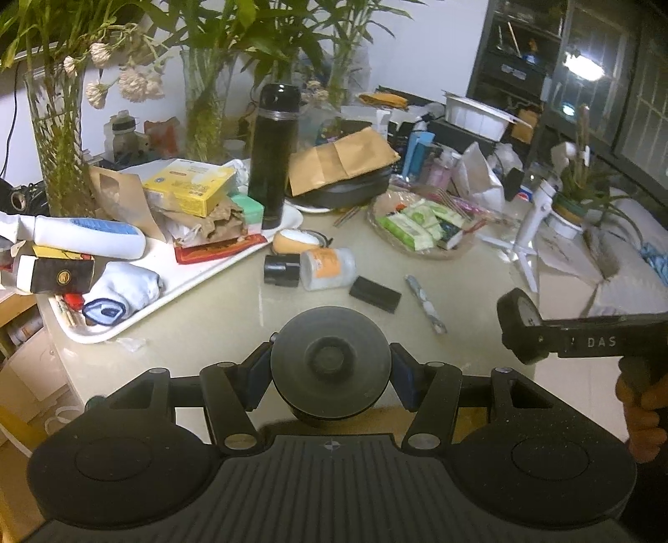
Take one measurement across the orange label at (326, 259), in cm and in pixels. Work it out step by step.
Real span: about 3.8 cm
Opposite edges: (324, 248), (329, 277)
Apparent span = sqrt((329 - 324)^2 + (277 - 248)^2) = 29 px
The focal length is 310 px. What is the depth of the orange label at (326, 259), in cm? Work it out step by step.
Depth = focal length * real span / apparent span = 310 * 3.8 / 29 = 40.6 cm
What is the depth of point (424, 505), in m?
0.04
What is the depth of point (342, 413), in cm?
12.0
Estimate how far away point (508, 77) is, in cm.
98.0
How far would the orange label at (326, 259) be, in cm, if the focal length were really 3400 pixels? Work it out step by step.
Depth = focal length * real span / apparent span = 3400 * 3.8 / 29 = 445.5 cm
